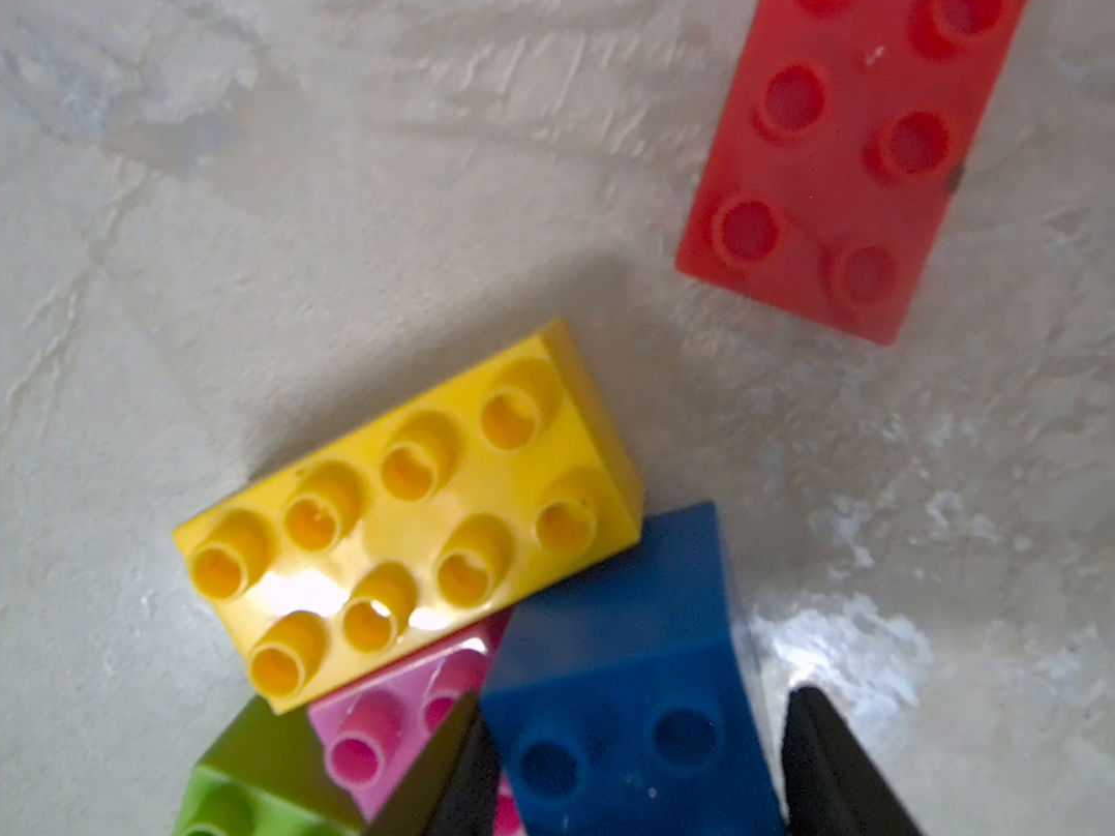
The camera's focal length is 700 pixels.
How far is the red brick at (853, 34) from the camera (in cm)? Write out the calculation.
Physical size ~ 3.1 cm
Opposite edges: (760, 0), (994, 87)
Size in the image = sqrt((994 - 760)**2 + (87 - 0)**2) = 250 px
Distance = focal length * physical size / size in the image = 700 * 3.1 / 250 = 8.7 cm
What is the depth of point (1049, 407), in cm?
11.5
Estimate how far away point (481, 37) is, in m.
0.11
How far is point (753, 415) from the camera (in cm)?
11.7
